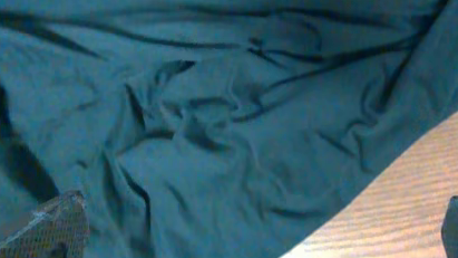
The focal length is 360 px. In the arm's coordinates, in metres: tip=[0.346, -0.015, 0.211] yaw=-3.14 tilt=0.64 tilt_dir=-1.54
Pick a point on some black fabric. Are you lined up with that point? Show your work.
Black fabric: pixel (215, 101)
Spot straight below the gripper: (271, 184)
Error right in the image ≈ -0.050 m
Error up in the image ≈ 0.071 m
Image right, in the arm's axes = (cos(yaw), sin(yaw)) = (cos(-3.14), sin(-3.14)) = (-1.000, -0.002)
Image up, in the arm's axes = (-sin(yaw), cos(yaw)) = (0.002, -1.000)
Move = error right × image right + error up × image up = -0.050 × (-1.000, -0.002) + 0.071 × (0.002, -1.000) = (0.050, -0.071) m
Goal = tip + move = (0.346, -0.015) + (0.050, -0.071) = (0.396, -0.086) m
Length of the move = √(0.050² + (-0.071)²) = 0.087 m
Lined up (within 0.02 m)? 0.087 ≥ 0.02, so no
